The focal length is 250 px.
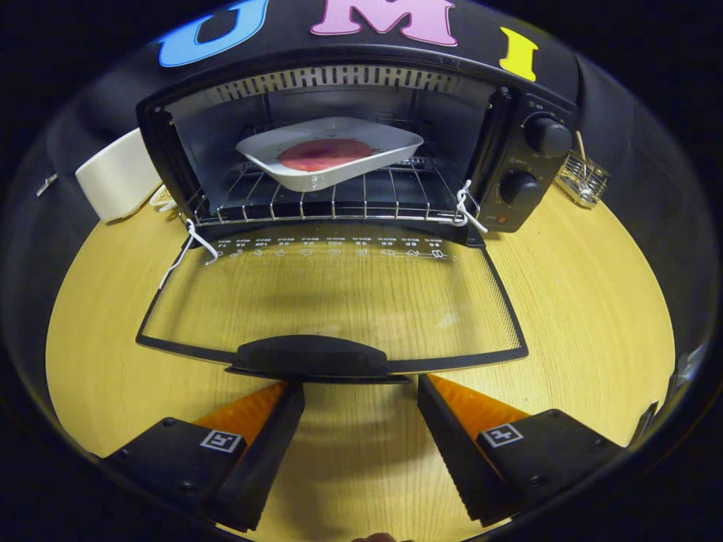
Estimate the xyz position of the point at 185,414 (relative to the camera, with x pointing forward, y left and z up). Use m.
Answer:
(0.128, 0.146, -0.133)

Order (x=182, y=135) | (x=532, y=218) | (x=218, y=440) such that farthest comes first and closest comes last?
(x=532, y=218)
(x=182, y=135)
(x=218, y=440)

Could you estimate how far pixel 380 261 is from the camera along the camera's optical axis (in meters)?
0.228

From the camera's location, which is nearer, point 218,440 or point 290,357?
point 218,440

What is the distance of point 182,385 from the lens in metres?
0.146

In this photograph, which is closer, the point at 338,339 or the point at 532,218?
the point at 338,339

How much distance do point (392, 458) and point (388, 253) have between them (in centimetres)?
19.8

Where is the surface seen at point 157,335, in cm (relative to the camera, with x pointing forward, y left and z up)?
(16.7, 19.5, -6.8)

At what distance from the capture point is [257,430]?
3.07 inches

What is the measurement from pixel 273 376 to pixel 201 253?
0.175 metres

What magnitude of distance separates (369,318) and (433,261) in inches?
3.53

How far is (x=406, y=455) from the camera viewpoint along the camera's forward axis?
0.388 feet

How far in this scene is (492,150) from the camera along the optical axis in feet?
0.474

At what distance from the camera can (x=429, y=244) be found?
239 mm

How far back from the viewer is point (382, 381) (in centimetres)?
15.5

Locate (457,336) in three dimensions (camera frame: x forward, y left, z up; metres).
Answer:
(0.179, -0.076, -0.059)

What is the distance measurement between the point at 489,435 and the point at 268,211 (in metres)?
0.234

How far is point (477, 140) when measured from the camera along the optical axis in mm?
147

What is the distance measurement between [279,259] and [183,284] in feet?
0.366

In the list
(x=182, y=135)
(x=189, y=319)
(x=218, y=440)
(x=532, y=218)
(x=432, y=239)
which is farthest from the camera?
(x=532, y=218)

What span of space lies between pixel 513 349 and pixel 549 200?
1.091 ft

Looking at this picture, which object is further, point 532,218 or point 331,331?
point 532,218

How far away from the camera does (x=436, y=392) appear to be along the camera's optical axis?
0.380 ft
